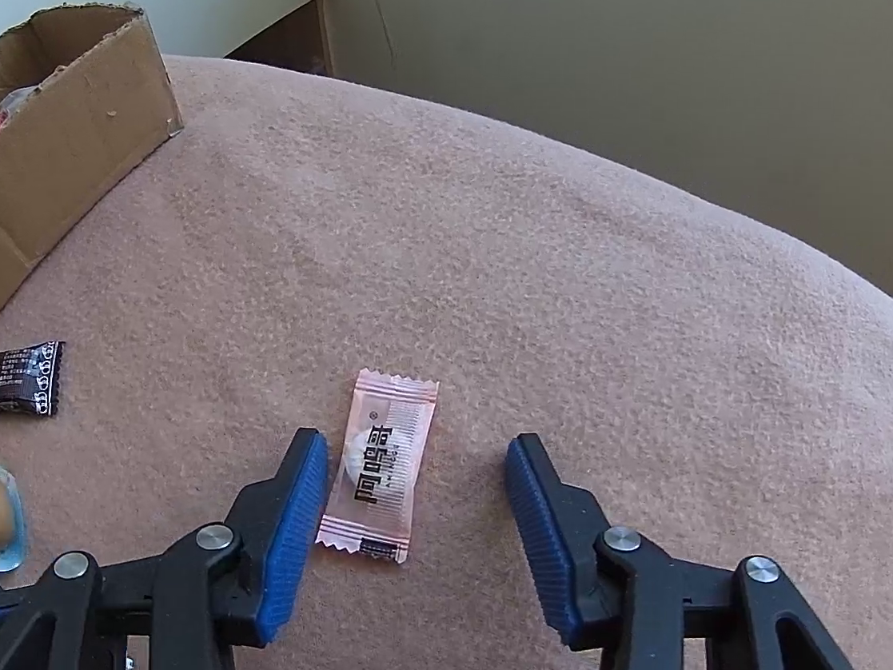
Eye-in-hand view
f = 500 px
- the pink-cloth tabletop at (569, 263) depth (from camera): 6.1 in
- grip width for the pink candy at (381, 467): 0.8 in
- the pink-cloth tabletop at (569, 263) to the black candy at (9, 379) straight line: 7.7 in
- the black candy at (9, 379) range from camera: 5.0 in
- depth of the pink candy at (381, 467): 4.7 in
